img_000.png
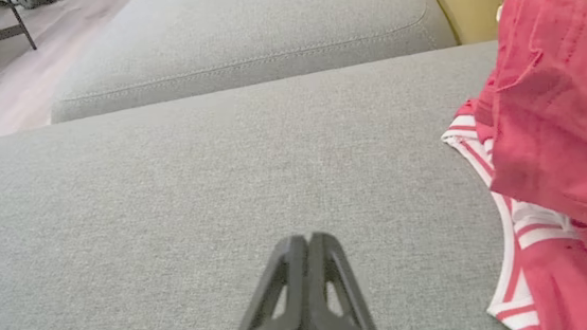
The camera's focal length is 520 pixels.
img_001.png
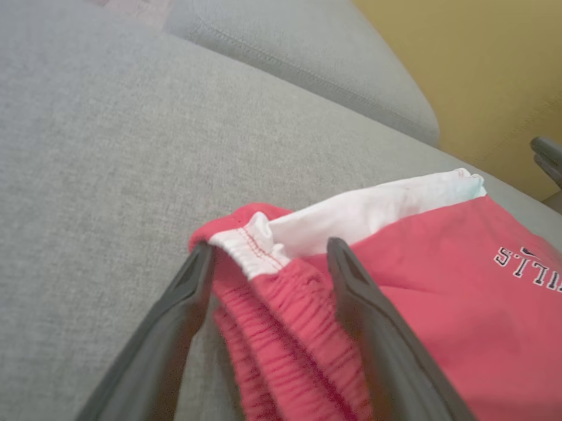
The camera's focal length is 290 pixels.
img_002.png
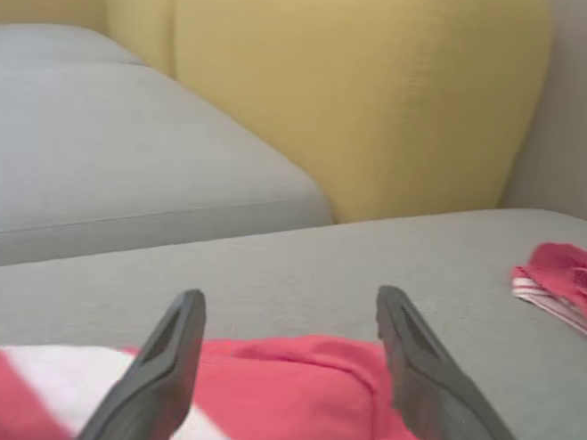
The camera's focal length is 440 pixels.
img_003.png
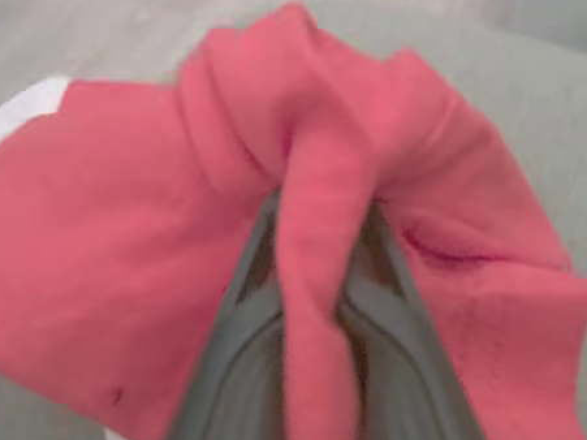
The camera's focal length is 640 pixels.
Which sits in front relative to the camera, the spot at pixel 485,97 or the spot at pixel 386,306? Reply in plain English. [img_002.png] The closer one is the spot at pixel 386,306.
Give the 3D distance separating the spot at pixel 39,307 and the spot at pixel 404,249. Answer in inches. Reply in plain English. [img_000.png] Roughly 8.0 inches.
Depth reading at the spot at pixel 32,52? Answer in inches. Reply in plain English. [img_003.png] Its depth is about 35.6 inches.
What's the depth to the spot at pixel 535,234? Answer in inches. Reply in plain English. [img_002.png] Around 21.1 inches.
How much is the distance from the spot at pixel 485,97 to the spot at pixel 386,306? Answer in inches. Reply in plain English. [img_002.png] My estimate is 25.5 inches.
